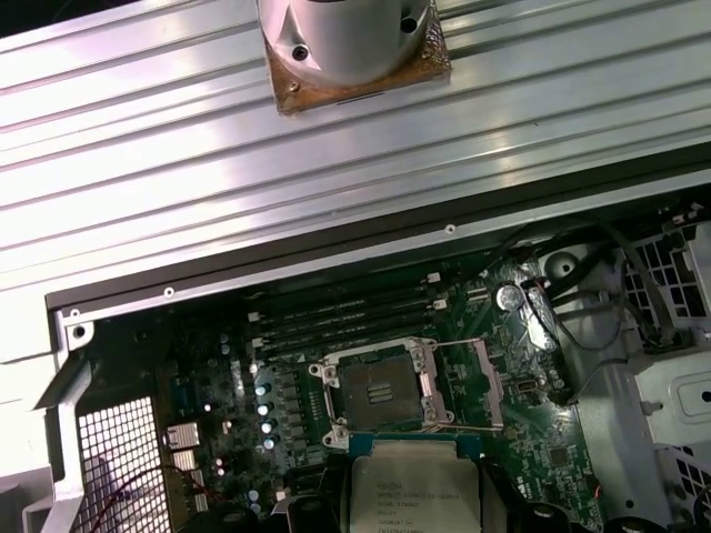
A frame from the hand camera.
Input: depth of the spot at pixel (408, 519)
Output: It's about 148 mm away.
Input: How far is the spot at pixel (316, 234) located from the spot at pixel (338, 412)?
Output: Close to 184 mm.
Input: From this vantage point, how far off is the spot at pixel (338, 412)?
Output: 343 mm or so.
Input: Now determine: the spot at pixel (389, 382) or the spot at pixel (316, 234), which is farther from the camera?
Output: The spot at pixel (389, 382) sits farther back.
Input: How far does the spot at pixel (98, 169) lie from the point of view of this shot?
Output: It's roughly 407 mm from the lens.
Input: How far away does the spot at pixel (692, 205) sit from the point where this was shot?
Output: Somewhere near 281 mm.
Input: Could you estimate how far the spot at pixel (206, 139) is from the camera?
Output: Somewhere near 404 mm.
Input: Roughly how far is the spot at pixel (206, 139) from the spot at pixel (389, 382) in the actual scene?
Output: Straight line: 271 mm.
